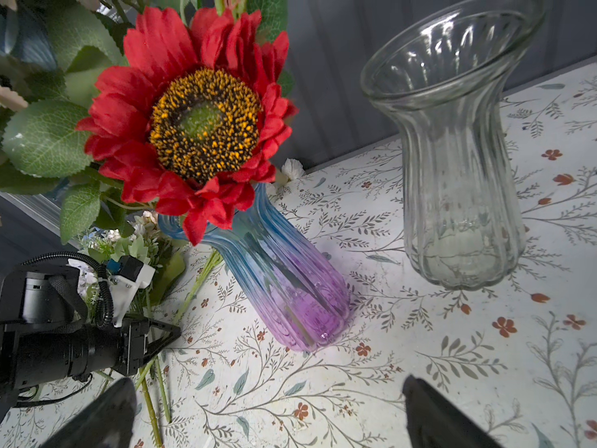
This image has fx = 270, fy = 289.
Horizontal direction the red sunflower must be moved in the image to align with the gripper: right.
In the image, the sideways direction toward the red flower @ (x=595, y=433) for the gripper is right.
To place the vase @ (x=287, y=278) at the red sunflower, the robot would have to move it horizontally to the left in the image.
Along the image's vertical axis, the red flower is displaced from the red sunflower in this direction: down.
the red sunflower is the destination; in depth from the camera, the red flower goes closer
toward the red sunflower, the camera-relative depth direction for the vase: closer
